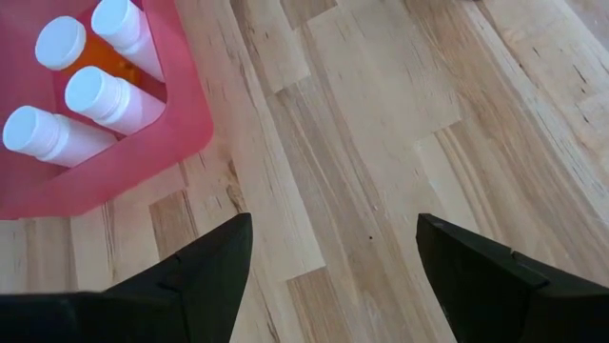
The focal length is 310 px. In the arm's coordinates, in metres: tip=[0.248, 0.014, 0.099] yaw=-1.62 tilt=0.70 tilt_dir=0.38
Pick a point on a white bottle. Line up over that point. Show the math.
White bottle: at (43, 134)
Where the gripper would land: (379, 239)
Gap right in the image ≈ -0.234 m
Gap up in the image ≈ 0.076 m
Image right, in the arm's axes = (cos(yaw), sin(yaw)) = (cos(-1.62), sin(-1.62)) = (-0.049, -0.999)
Image up, in the arm's axes = (-sin(yaw), cos(yaw)) = (0.999, -0.049)
Move = gap right × image right + gap up × image up = -0.234 × (-0.049, -0.999) + 0.076 × (0.999, -0.049) = (0.087, 0.230) m
New position = tip + move = (0.248, 0.014) + (0.087, 0.230) = (0.335, 0.244) m
Distance to move = √(0.087² + 0.230²) = 0.246 m
Lined up before moving (within 0.02 m)? 0.246 ≥ 0.02, so no
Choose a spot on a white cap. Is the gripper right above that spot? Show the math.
White cap: at (62, 37)
Where the gripper would land: (379, 239)
Gap right in the image ≈ -0.231 m
Gap up in the image ≈ 0.157 m
Image right, in the arm's axes = (cos(yaw), sin(yaw)) = (cos(-1.62), sin(-1.62)) = (-0.049, -0.999)
Image up, in the arm's axes = (-sin(yaw), cos(yaw)) = (0.999, -0.049)
Move = gap right × image right + gap up × image up = -0.231 × (-0.049, -0.999) + 0.157 × (0.999, -0.049) = (0.168, 0.223) m
New position = tip + move = (0.248, 0.014) + (0.168, 0.223) = (0.416, 0.237) m
Distance to move = √(0.168² + 0.223²) = 0.279 m
Lined up (within 0.02 m)? 0.279 ≥ 0.02, so no
